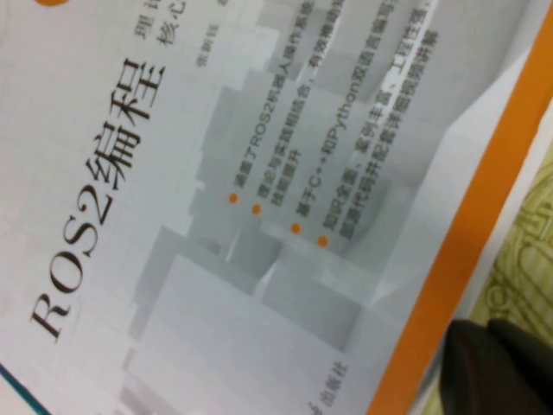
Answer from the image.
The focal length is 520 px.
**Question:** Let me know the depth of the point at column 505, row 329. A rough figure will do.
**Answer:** 109 mm.

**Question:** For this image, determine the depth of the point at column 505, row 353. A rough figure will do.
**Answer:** 98 mm.

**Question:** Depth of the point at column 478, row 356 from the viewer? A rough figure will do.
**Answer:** 96 mm.

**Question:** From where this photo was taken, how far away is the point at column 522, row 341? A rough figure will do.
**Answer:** 102 mm.

